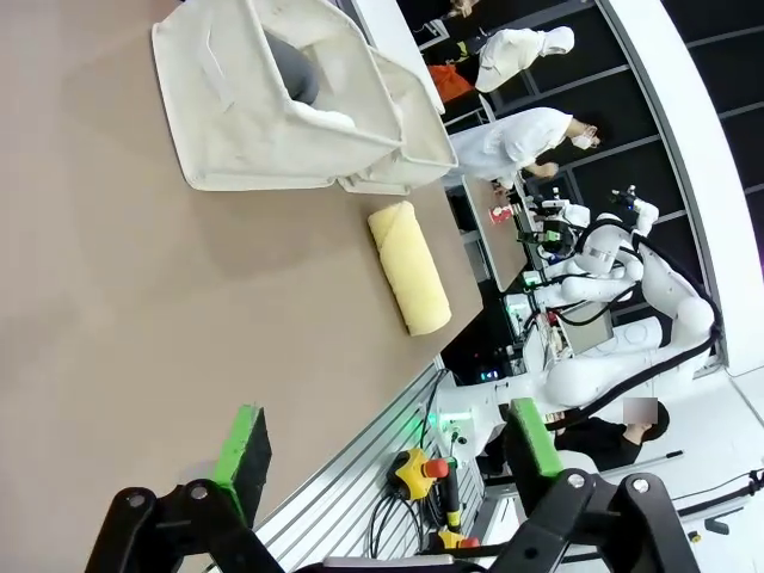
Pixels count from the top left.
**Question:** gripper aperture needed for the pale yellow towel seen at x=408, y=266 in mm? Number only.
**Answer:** 80

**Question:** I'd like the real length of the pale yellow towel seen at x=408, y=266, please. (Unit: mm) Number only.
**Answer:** 210

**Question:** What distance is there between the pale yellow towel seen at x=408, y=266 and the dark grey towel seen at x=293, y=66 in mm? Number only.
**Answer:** 342

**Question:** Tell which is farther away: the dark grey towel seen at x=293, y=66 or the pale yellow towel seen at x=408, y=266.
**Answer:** pale yellow towel

